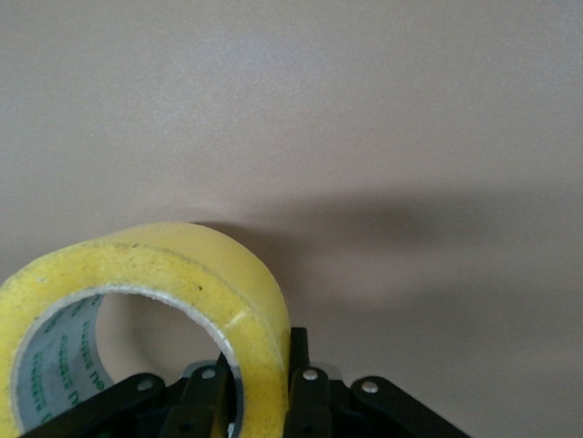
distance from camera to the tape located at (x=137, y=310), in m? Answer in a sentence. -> The range from the camera to the tape located at (x=137, y=310) is 0.207 m.
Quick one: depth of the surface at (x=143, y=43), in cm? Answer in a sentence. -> The distance from the camera to the surface at (x=143, y=43) is 18.0 cm.
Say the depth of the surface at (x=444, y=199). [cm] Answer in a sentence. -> The estimated depth of the surface at (x=444, y=199) from the camera is 18.3 cm.
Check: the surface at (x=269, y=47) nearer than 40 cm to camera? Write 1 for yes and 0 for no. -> 1
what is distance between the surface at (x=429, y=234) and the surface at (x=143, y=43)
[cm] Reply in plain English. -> Straight-line distance, the surface at (x=429, y=234) to the surface at (x=143, y=43): 18.0 cm.
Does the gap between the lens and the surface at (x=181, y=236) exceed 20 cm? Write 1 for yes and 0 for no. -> 0
